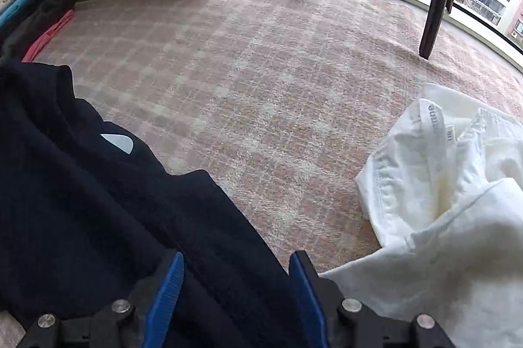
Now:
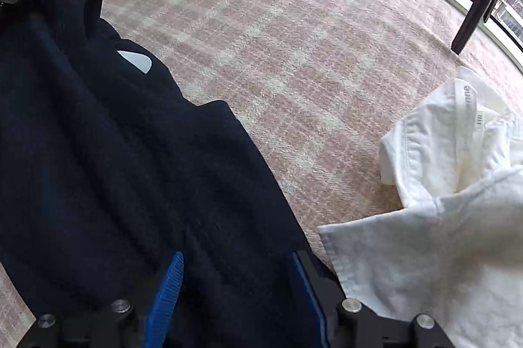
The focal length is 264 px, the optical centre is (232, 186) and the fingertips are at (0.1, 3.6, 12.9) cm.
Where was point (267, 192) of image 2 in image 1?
[254, 248]
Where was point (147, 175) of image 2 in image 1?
[144, 238]
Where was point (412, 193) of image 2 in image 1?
[390, 229]
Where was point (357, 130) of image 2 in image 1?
[334, 171]
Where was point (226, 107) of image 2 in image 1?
[206, 175]
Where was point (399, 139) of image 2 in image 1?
[371, 177]
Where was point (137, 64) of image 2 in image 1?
[120, 146]
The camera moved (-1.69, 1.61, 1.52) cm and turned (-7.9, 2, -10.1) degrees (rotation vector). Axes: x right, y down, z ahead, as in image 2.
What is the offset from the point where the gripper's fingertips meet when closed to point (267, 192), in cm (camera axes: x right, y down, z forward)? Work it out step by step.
Match in image 1: (254, 248)
Lens distortion: small
Corrected for the turn = (254, 248) rotated by (7.9, -2, 10.1) degrees = (237, 213)
Shift in x = 237 - 267 = -30 px
Pixels from centre = 237 - 232 = 5 px
Depth = (focal length * move right - pixels from centre * move ahead) / shift = (264 * (-1.69) - 5 * 1.52) / (-30) = (-446.16 - 7.6) / (-30) = -453.76 / (-30) = 15.1 cm
Right of the camera = (x - centre x) * depth / focal length = (267 - 232) * 15.1 / 264 = 2.0 cm
Down from the camera = (y - centre y) * depth / focal length = (192 - 186) * 15.1 / 264 = 0.3 cm
From the fingertips = (right, down, depth) - fingertips = (2.0, 0.3, 15.1) - (0.1, 3.6, 12.9) = (1.9, -3.3, 2.2) cm
Between the fingers? no
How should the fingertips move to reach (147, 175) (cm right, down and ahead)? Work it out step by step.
Match in image 1: (144, 238)
Lens distortion: too large to triangulate
Depth: about 15.0 cm
Right of the camera: about -5.0 cm
Down from the camera: about -0.7 cm
From the fingertips = (right, down, depth) - fingertips = (-5.0, -0.7, 15.0) - (0.1, 3.6, 12.9) = (-5.1, -4.3, 2.1) cm
Between the fingers? no
